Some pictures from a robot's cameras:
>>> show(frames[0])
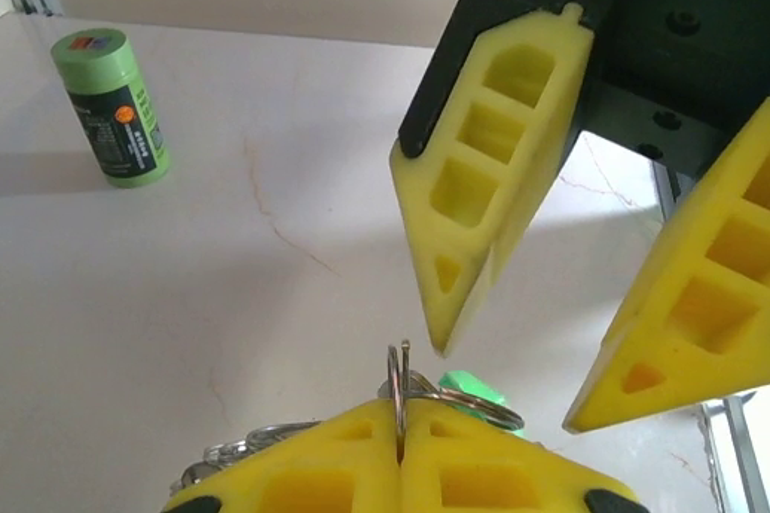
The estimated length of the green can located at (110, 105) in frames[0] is 114 millimeters.
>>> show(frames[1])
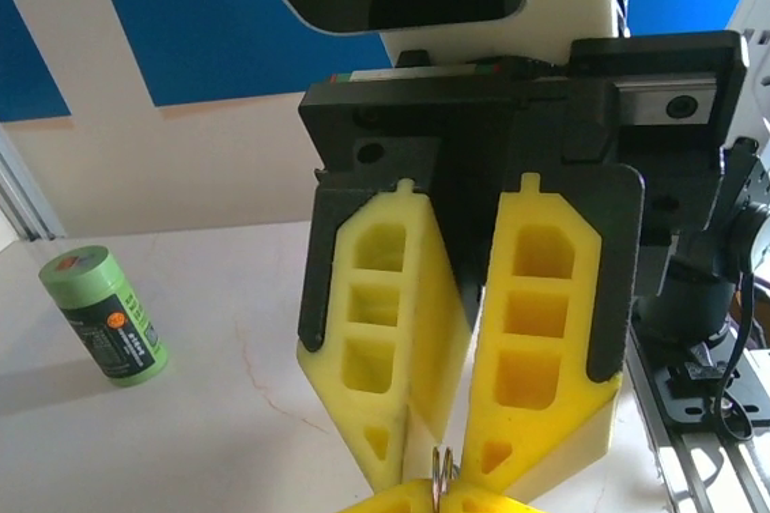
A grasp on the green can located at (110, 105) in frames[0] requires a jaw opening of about 48 millimeters.
